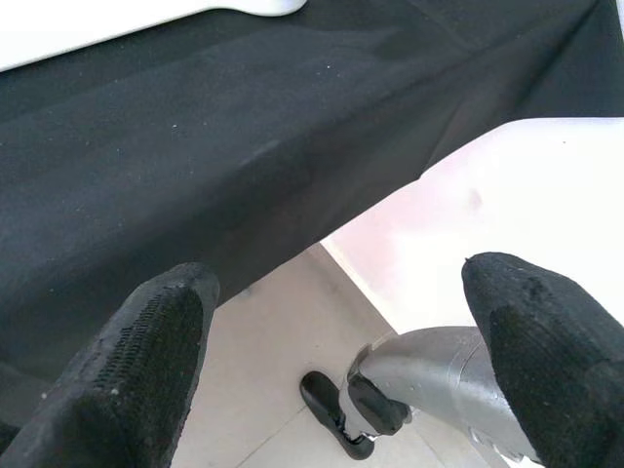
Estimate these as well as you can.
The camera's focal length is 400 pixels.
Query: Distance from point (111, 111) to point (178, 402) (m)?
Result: Taking depth into account, point (178, 402) and point (111, 111) are 0.174 meters apart.
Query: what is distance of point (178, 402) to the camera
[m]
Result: In camera coordinates, point (178, 402) has a depth of 0.075 meters.
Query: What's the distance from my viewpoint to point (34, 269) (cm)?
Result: From the lens, point (34, 269) is about 15.4 centimeters away.
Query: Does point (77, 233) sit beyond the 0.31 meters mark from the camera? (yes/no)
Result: no
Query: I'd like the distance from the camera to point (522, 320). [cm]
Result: In this image, the depth of point (522, 320) is roughly 7.3 centimeters.
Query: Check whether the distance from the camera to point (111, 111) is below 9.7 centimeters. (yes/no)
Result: no
